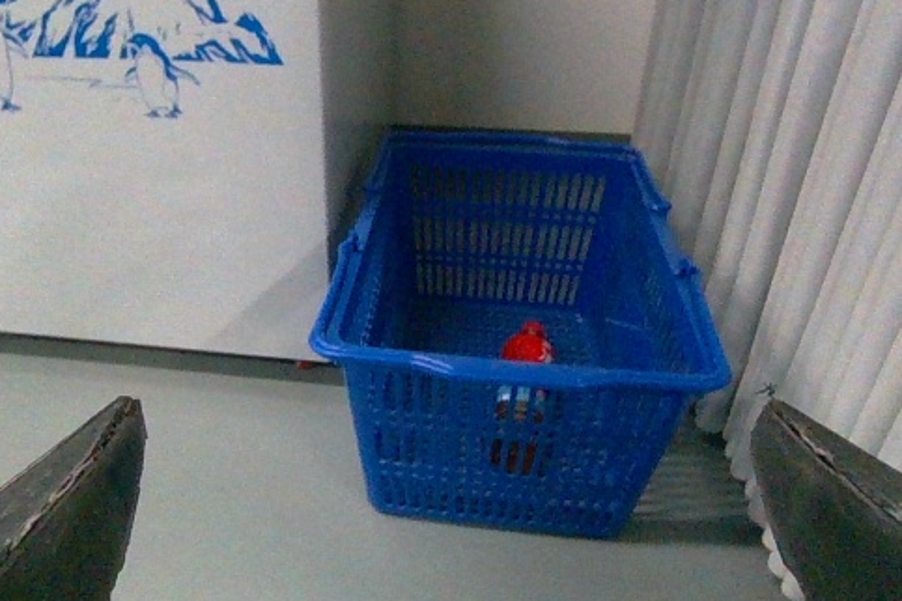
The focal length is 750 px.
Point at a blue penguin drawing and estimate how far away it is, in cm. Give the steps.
Pixel: (154, 69)
Opposite edges: (125, 50), (178, 102)
Size in the image = √((178 - 125)² + (102 - 50)²) = 74 px
True size ≈ 6.7 cm
Depth = focal length · true size / size in the image = 750 · 6.7 / 74 = 67.9 cm
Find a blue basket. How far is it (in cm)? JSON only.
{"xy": [482, 234], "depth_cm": 99.2}
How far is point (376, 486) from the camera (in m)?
0.74
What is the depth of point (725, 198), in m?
0.81
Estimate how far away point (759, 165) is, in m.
0.70
